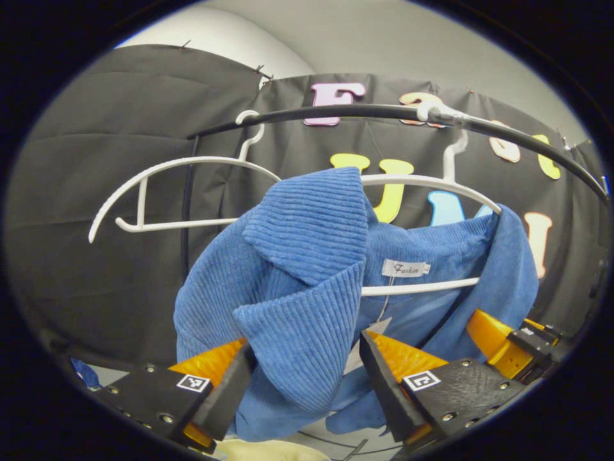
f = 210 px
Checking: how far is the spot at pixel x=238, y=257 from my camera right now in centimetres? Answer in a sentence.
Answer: The spot at pixel x=238, y=257 lies at roughly 11.7 cm from the camera.
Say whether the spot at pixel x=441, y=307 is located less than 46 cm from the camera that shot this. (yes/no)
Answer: yes
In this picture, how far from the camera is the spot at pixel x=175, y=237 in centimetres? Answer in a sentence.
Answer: The spot at pixel x=175, y=237 sits 79.0 cm from the camera.
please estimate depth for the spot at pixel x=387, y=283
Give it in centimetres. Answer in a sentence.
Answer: The spot at pixel x=387, y=283 lies at roughly 16.8 cm from the camera.
